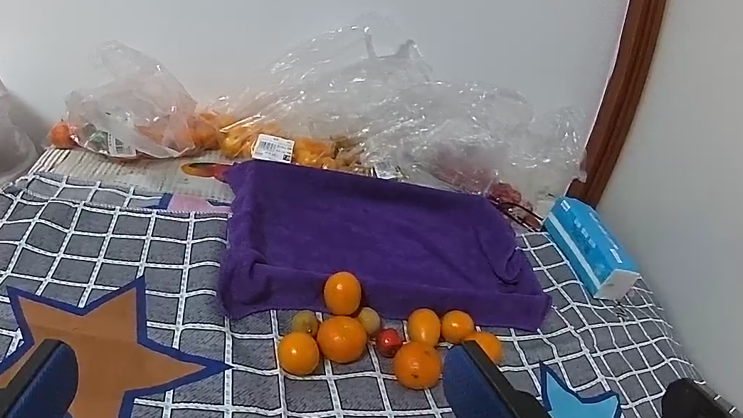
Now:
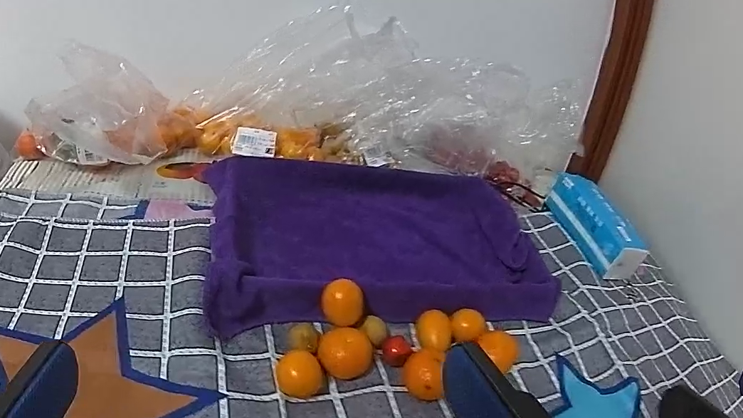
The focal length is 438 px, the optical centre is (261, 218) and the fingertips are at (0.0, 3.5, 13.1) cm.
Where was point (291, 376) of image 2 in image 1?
[291, 354]
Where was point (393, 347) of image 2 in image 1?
[386, 338]
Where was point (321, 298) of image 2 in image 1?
[323, 289]
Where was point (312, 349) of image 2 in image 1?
[312, 333]
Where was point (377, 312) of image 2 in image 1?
[373, 306]
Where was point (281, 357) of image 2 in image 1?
[283, 338]
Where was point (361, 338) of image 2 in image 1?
[356, 326]
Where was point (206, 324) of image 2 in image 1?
[218, 304]
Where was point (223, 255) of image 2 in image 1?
[238, 245]
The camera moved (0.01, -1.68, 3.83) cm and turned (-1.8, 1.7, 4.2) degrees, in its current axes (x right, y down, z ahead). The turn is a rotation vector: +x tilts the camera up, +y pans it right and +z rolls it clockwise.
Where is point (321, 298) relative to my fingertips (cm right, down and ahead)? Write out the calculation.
Same point in image 1: (323, 289)
Lens distortion: small
Without the rotation = (323, 289) rotated by (1.8, -1.7, -4.2) degrees = (314, 270)
Disparity in y = 270 − 298 = -28 px
Pixels from centre = 270 − 218 = 52 px
Depth = (focal length × move down − pixels from centre × move ahead) ÷ disparity = (438 × (-1.68) − 52 × 3.83) ÷ (-28) = (-735.84 − 199.16) ÷ (-28) = -935 ÷ (-28) = 33.4 cm
Right of the camera = (x − centre x) × depth ÷ focal length = (321 − 261) × 33.4 ÷ 438 = 4.6 cm
Down from the camera = (y − centre y) × depth ÷ focal length = (298 − 218) × 33.4 ÷ 438 = 6.1 cm
From the fingertips = (right, down, depth) − fingertips = (4.6, 6.1, 33.4) − (0.0, 3.5, 13.1) = (4.6, 2.6, 20.3) cm
Is that point where the fingertips would close? no
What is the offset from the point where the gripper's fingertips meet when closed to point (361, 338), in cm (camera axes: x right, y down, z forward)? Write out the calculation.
Same point in image 1: (356, 326)
Lens distortion: small
Without the rotation = (356, 326) rotated by (1.8, -1.7, -4.2) degrees = (349, 304)
Disparity in y = 304 − 338 = -34 px
Pixels from centre = 304 − 218 = 86 px
Depth = (focal length × move down − pixels from centre × move ahead) ÷ disparity = (438 × (-1.68) − 86 × 3.83) ÷ (-34) = (-735.84 − 329.38) ÷ (-34) = -1065.22 ÷ (-34) = 31.3 cm
Right of the camera ≈ 7.4 cm
Down from the camera ≈ 8.9 cm
From the fingertips = (right, down, depth) − fingertips = (7.4, 8.9, 31.3) − (0.0, 3.5, 13.1) = (7.4, 5.4, 18.2) cm
Is that point where the fingertips would close? no
